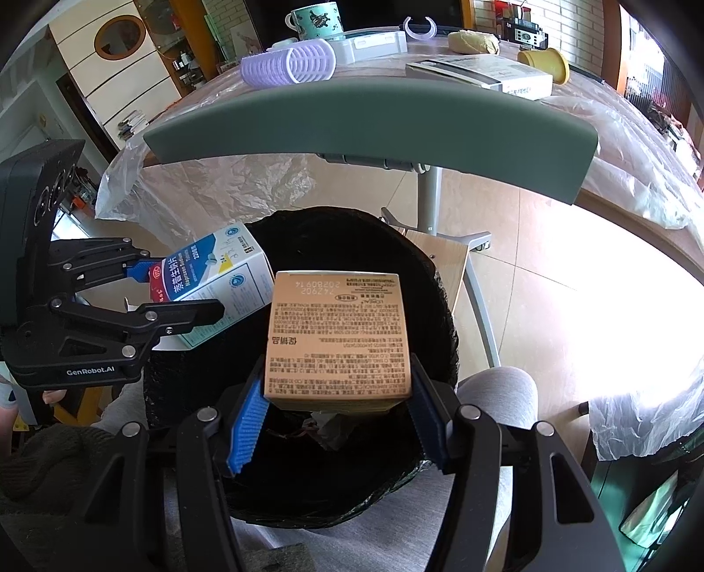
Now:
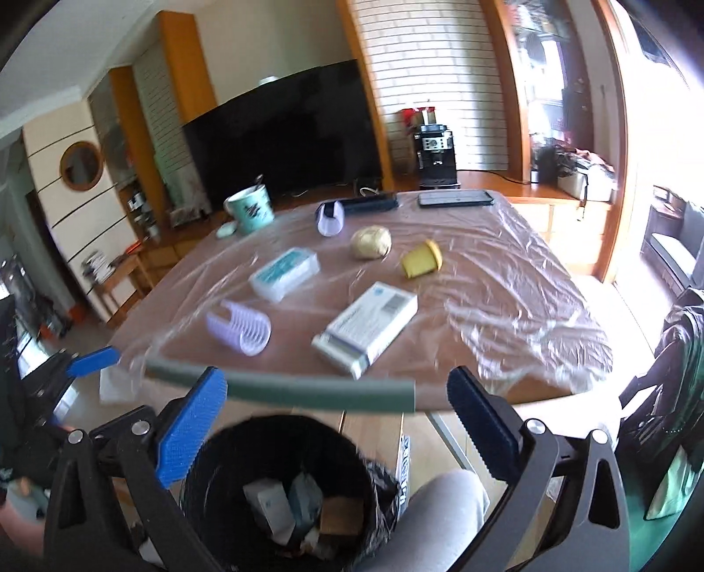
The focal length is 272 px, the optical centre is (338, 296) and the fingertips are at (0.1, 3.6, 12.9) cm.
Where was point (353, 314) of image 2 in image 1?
[467, 59]
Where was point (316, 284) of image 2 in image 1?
[403, 56]
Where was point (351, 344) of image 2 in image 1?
[474, 72]
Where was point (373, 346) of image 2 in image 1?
[508, 82]
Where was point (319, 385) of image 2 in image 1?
[431, 86]
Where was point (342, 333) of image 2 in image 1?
[455, 65]
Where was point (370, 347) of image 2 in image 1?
[504, 82]
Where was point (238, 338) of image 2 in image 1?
[284, 61]
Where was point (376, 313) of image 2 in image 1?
[503, 66]
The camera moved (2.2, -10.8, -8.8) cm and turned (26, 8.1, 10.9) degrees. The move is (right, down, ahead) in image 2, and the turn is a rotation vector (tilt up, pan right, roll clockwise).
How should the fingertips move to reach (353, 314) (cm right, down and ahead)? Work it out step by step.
Match in image 1: (467, 59)
Lens distortion: too large to triangulate
Estimated depth ≈ 24.9 cm
Right of the camera = (x − centre x) × depth / focal length = (353 − 338) × 24.9 / 272 = 1.4 cm
Down from the camera = (y − centre y) × depth / focal length = (314 − 296) × 24.9 / 272 = 1.6 cm
Offset = (right, down, depth) − fingertips = (1.4, 1.6, 24.9) − (0.1, 3.6, 12.9) = (1.3, -2.0, 12.0) cm
Would closing now pinch that exact spot? no
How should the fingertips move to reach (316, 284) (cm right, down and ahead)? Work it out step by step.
Match in image 1: (403, 56)
Lens distortion: too large to triangulate
Estimated depth ≈ 33.3 cm
Right of the camera = (x − centre x) × depth / focal length = (316 − 338) × 33.3 / 272 = -2.7 cm
Down from the camera = (y − centre y) × depth / focal length = (284 − 296) × 33.3 / 272 = -1.5 cm
Offset = (right, down, depth) − fingertips = (-2.7, -1.5, 33.3) − (0.1, 3.6, 12.9) = (-2.8, -5.1, 20.4) cm
Would closing now pinch that exact spot? no
